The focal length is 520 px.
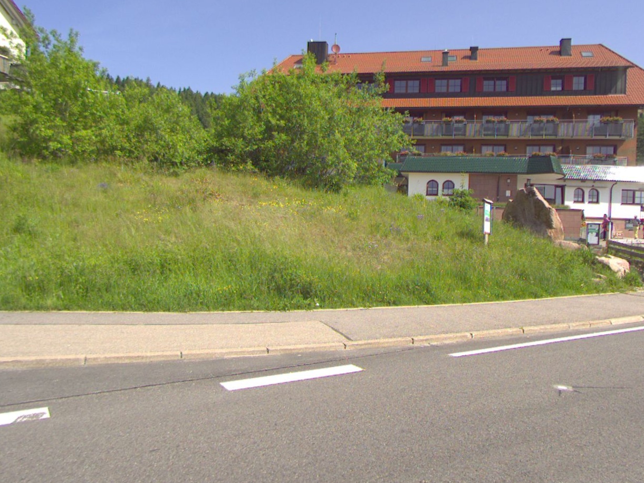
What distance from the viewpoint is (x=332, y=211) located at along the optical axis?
49.6 ft

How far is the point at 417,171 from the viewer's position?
42386 mm

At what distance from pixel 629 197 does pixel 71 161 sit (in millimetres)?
44374

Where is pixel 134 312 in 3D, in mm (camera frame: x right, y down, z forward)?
(-2722, 988, 7528)

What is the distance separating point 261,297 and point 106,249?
4.13 meters

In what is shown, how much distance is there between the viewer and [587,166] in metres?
43.7

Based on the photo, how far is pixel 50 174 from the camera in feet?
49.1

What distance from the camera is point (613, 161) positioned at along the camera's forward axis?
44022 mm

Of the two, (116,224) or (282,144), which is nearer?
(116,224)

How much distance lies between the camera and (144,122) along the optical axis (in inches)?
680

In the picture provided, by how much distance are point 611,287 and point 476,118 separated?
124 feet

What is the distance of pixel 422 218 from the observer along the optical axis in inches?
618

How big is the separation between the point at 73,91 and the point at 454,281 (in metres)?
13.1

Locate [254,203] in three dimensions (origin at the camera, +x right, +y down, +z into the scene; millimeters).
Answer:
(-1985, -1079, 15216)

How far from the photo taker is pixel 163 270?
9.14 metres

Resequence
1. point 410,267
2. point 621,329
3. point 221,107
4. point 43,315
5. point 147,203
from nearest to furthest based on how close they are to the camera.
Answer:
1. point 43,315
2. point 621,329
3. point 410,267
4. point 147,203
5. point 221,107

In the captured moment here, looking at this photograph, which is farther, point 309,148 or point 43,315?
point 309,148

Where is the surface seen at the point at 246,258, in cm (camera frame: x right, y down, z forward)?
(-145, 30, 1002)

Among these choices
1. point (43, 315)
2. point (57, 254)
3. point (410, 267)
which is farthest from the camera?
point (410, 267)

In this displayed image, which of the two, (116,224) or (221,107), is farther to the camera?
(221,107)

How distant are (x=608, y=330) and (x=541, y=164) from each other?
34.3m

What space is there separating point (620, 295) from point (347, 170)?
9.55 metres

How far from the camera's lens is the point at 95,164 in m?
16.0
